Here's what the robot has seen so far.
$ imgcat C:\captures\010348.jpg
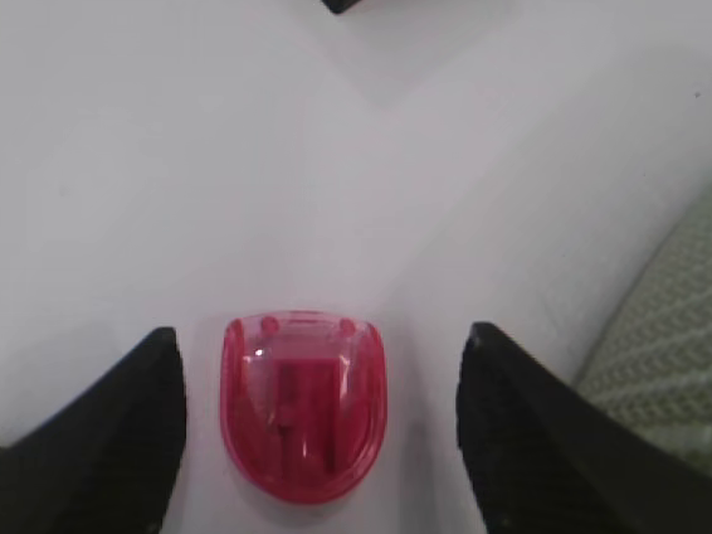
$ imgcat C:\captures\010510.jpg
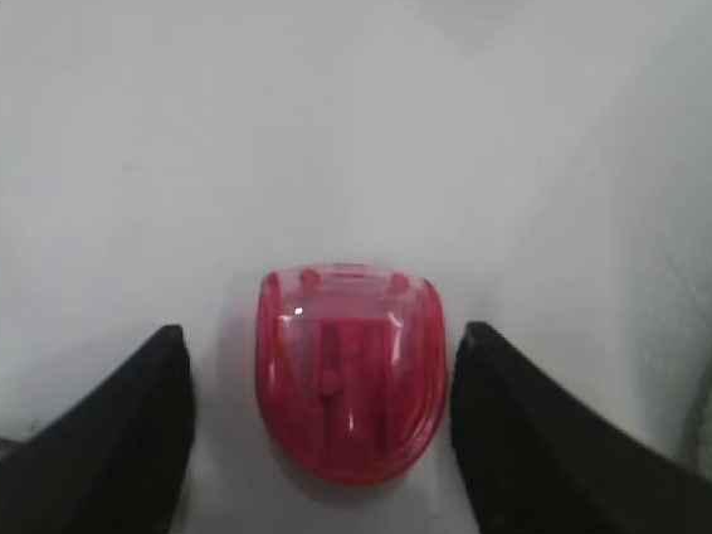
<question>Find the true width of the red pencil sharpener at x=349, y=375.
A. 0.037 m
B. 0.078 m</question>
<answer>A. 0.037 m</answer>
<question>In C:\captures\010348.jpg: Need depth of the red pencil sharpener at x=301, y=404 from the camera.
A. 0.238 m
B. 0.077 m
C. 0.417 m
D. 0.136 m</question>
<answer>D. 0.136 m</answer>
